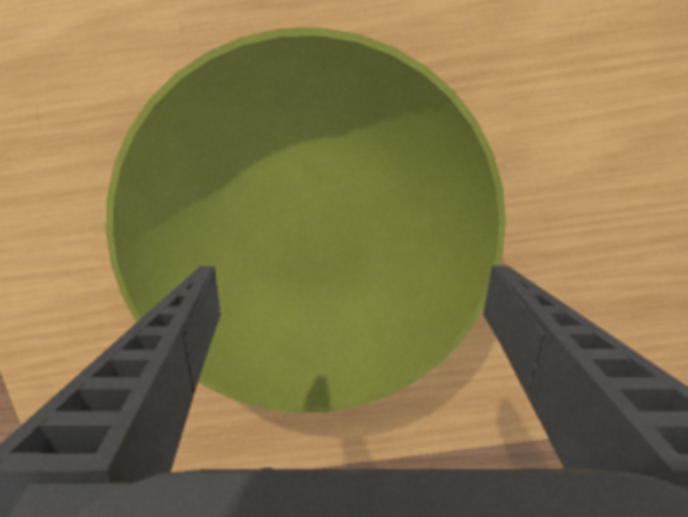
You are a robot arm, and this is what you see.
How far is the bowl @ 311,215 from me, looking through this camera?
Depth: 0.227 meters.

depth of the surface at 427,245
0.226 meters.

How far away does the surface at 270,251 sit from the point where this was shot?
About 0.232 meters.

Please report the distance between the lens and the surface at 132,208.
Maybe 0.189 meters.

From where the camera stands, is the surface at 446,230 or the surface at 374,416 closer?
It's the surface at 446,230.

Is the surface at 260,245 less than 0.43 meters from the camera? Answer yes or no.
Yes.

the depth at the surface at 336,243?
Close to 0.234 meters.

